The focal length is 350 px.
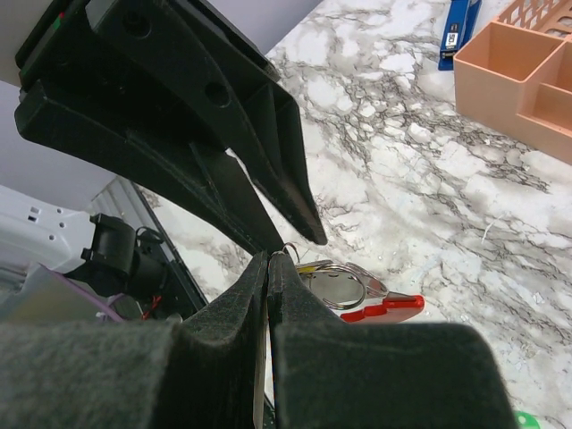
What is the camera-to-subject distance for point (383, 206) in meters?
0.442

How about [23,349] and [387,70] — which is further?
[387,70]

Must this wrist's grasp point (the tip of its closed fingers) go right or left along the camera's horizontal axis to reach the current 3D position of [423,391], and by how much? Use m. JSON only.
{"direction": "right", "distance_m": 0.019}

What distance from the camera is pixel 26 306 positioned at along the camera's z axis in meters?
0.647

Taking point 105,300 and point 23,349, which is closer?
point 23,349

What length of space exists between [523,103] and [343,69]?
0.295 m

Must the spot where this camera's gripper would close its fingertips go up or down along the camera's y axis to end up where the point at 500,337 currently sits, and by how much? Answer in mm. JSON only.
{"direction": "down", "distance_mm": 97}

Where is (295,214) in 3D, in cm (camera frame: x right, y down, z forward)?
(0.3, 0.0, 15.1)

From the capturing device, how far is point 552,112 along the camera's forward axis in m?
0.376

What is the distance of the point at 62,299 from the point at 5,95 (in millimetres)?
345

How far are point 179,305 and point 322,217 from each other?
23.7 centimetres

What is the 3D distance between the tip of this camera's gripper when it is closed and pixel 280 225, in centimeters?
34.5

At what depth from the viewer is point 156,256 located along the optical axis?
555mm

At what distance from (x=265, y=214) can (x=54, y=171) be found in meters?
0.625

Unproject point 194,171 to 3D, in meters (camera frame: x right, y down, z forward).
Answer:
(-0.041, -0.020, 0.154)

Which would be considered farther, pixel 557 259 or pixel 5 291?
pixel 5 291

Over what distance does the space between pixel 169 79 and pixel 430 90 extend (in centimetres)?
46.4

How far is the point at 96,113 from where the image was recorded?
0.423 feet

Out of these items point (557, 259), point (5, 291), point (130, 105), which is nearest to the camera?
point (130, 105)

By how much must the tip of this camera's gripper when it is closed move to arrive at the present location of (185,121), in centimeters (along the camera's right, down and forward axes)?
(-3.9, -6.1, 0.9)

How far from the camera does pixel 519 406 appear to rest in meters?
0.302

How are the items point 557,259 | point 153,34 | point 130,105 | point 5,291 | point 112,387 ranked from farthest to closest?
point 5,291 → point 557,259 → point 130,105 → point 153,34 → point 112,387

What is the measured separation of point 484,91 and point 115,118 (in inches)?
15.65

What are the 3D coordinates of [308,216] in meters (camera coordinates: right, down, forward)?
(0.009, 0.000, 0.153)

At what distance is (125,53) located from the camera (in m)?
0.108

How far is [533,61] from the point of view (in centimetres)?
38.4

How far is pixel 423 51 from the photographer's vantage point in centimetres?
53.1
